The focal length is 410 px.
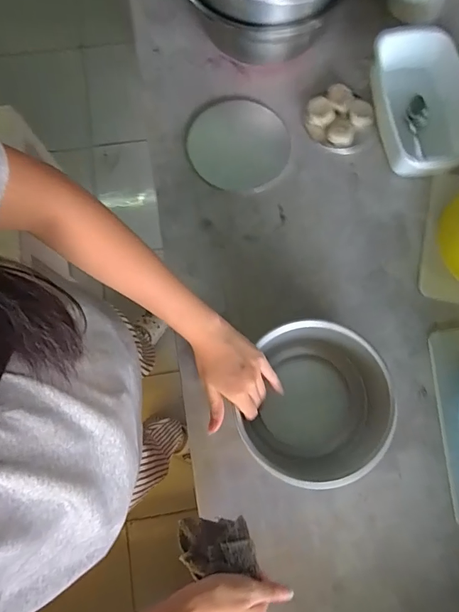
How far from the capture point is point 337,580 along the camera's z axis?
0.506 m

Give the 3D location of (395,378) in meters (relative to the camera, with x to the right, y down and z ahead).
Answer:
(0.237, 0.104, 0.561)

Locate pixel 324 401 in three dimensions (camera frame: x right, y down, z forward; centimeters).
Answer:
(12.5, 12.7, 52.1)

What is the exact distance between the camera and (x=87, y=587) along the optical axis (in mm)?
1045

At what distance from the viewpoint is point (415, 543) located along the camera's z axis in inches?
19.85

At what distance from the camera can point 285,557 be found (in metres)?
0.518

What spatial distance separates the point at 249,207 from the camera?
640mm

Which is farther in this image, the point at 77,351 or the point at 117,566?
the point at 117,566

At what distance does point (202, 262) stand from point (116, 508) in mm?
355

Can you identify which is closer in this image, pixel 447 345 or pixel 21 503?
pixel 21 503

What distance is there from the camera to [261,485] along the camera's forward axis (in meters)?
0.544

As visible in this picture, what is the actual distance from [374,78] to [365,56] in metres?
0.082

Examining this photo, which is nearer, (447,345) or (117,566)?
(447,345)

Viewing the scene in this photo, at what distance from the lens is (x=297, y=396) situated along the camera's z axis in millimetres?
532

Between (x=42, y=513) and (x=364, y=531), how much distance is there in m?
0.421

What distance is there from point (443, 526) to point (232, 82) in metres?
0.735

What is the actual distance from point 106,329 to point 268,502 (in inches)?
12.54

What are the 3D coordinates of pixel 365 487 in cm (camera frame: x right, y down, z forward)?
(18.7, 25.0, 53.2)

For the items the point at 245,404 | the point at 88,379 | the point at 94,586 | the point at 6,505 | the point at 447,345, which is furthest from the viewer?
the point at 94,586

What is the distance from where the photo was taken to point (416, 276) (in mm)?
600

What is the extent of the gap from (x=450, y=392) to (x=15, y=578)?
541 millimetres

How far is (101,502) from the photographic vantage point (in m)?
0.343

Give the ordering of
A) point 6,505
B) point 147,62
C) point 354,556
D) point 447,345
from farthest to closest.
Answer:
point 147,62 > point 447,345 > point 354,556 > point 6,505
